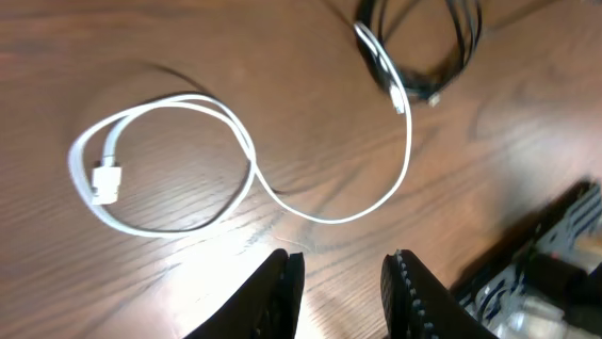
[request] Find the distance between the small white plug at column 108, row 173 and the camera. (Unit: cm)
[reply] I'd say 25.1 cm.
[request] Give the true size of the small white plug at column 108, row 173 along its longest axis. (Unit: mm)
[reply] Looks like 28 mm.
